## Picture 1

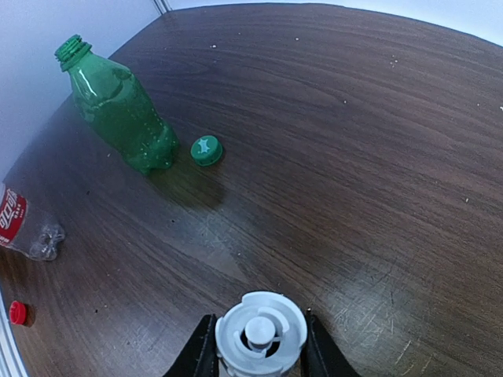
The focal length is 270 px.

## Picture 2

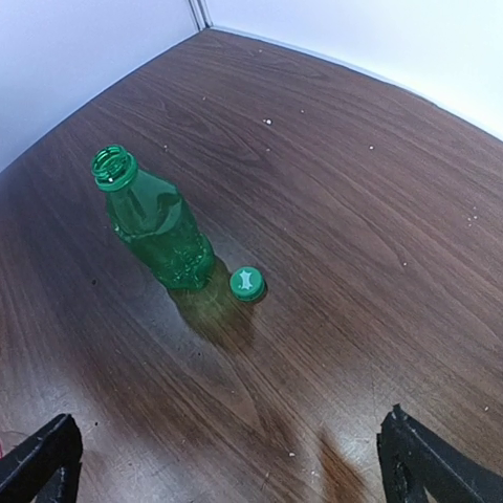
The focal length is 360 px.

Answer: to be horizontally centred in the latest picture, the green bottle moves right.
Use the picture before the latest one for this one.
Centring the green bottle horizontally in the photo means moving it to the right.
